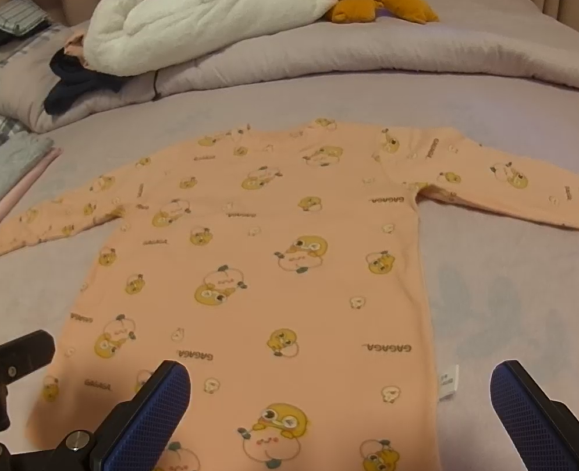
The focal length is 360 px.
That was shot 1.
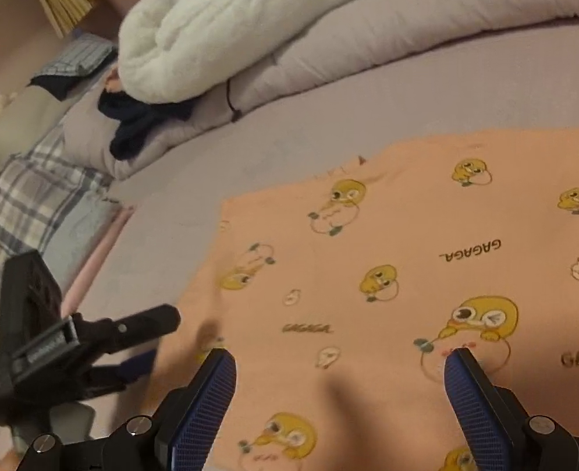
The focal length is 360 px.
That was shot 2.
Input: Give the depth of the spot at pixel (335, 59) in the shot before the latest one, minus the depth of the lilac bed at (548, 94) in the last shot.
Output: 38.9 centimetres
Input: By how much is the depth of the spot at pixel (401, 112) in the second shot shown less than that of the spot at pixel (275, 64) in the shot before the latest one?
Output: 32.6 centimetres
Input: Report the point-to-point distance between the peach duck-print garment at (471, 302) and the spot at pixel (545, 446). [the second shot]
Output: 10.9 centimetres
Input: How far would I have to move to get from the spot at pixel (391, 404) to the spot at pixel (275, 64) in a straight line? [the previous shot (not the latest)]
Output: 61.4 centimetres
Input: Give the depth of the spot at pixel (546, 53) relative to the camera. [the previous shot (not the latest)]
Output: 48.9 centimetres
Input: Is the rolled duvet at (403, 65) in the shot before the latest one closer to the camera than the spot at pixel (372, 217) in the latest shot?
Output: no
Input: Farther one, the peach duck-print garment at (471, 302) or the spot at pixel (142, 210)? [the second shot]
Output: the spot at pixel (142, 210)
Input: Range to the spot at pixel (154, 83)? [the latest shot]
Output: 50.0 centimetres
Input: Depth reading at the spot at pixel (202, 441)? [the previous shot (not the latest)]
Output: 22.2 centimetres
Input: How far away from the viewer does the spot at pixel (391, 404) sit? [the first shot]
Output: 21.9 centimetres
